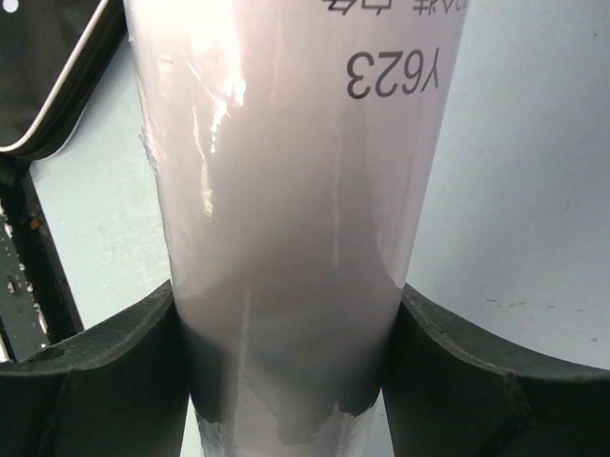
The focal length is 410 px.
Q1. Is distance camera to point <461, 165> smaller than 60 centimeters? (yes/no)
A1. Yes

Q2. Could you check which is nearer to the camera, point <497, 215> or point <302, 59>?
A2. point <302, 59>

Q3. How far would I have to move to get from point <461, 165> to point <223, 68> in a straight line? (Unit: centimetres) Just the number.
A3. 20.5

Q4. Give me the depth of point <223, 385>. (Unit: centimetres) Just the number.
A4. 9.6

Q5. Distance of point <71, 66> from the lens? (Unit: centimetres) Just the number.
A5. 25.2

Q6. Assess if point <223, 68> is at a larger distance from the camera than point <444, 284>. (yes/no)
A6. No

